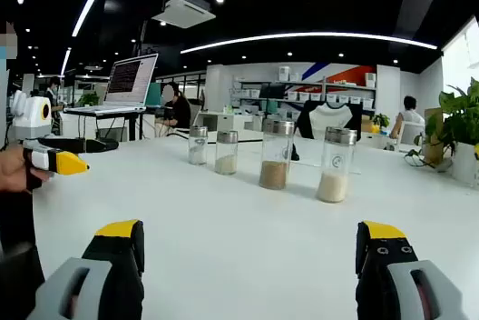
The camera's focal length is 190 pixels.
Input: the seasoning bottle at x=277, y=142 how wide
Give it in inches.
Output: 1.9 inches
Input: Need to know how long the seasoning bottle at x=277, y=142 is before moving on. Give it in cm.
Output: 11.9 centimetres
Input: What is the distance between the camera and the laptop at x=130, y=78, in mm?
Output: 727 millimetres
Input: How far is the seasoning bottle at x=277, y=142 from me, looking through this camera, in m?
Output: 0.322 metres
